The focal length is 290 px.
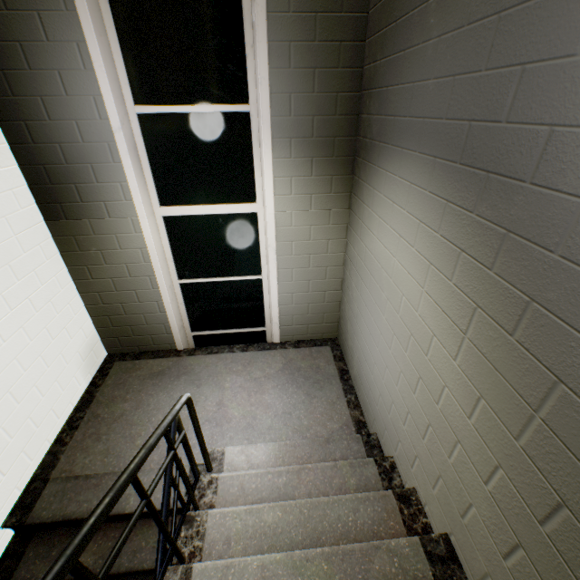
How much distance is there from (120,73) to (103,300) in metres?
2.24

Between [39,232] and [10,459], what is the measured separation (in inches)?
76.5

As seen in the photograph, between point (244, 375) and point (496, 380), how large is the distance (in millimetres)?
2698

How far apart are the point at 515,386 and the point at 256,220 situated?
267cm

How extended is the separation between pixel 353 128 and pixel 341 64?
0.48 meters

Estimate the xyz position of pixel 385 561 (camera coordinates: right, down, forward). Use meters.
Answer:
(0.48, 1.37, 1.46)

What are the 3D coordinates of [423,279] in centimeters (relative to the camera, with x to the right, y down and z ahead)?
(76, -6, 165)

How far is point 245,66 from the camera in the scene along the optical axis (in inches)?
97.0

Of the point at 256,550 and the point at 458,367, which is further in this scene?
the point at 256,550

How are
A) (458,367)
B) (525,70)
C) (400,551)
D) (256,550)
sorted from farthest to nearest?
1. (256,550)
2. (400,551)
3. (458,367)
4. (525,70)

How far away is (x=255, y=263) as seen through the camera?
3.45m

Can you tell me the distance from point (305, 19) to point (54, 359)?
3.70 m

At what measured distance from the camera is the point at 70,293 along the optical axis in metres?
3.10

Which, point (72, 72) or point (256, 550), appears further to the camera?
point (72, 72)

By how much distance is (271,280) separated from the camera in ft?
11.0

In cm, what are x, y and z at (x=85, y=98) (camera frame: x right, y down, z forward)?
(-164, -154, 233)

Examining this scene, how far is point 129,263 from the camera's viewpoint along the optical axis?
311 cm

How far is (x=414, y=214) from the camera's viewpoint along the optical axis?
171 centimetres

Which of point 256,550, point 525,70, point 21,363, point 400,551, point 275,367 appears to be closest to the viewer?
point 525,70

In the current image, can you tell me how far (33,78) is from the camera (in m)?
2.24

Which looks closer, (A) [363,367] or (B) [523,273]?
(B) [523,273]

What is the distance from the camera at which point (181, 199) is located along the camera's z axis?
2.99 metres

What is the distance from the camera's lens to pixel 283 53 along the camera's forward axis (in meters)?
2.30
